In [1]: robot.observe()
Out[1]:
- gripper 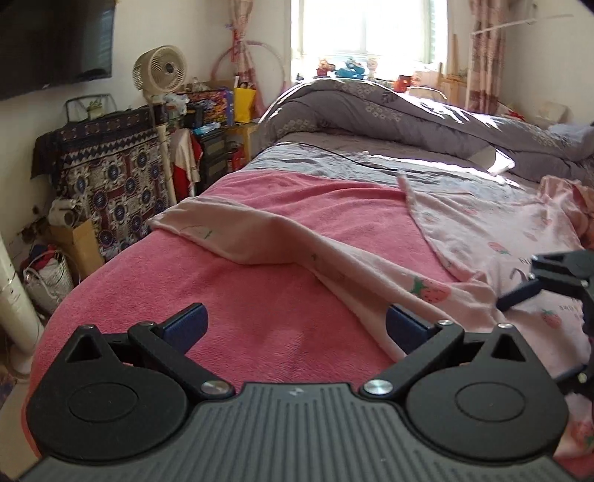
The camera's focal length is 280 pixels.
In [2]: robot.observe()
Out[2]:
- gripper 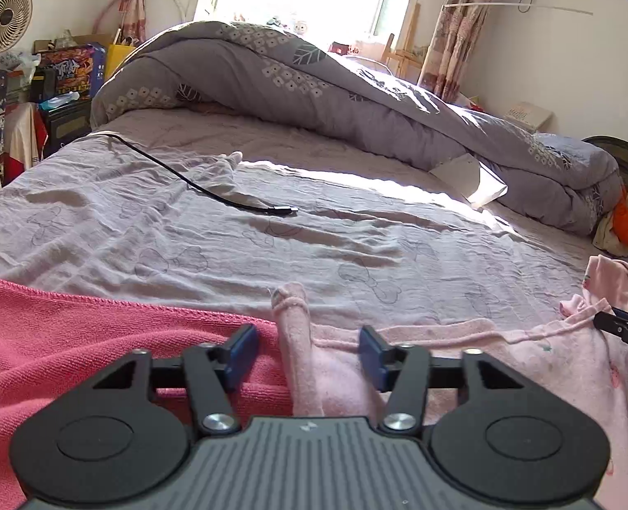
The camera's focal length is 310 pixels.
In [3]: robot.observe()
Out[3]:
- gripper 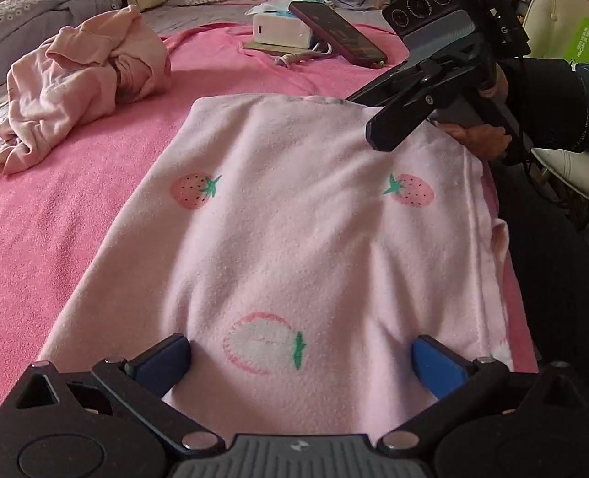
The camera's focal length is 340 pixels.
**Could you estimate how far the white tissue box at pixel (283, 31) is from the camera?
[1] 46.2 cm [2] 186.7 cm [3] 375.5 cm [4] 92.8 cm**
1

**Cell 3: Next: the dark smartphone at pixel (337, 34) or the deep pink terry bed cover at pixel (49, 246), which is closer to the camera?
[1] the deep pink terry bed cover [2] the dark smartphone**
1

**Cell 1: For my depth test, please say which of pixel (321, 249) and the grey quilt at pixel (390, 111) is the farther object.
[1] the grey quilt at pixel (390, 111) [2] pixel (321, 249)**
1

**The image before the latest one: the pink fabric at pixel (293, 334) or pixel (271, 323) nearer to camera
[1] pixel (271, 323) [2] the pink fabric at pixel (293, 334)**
2

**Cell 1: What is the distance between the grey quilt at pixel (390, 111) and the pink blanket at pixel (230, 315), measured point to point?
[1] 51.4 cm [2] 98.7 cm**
2

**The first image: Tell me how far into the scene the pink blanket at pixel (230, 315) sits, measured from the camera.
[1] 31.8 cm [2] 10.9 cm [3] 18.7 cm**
3

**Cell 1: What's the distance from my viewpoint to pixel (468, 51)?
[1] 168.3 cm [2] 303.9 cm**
1

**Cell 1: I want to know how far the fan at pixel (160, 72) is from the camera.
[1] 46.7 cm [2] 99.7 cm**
2

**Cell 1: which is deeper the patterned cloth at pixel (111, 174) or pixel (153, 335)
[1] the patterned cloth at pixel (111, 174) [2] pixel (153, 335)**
1

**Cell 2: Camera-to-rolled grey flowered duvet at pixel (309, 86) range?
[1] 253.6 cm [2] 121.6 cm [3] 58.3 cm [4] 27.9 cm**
3

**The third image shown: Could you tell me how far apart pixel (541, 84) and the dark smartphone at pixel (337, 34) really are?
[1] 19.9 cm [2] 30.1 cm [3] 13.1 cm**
2

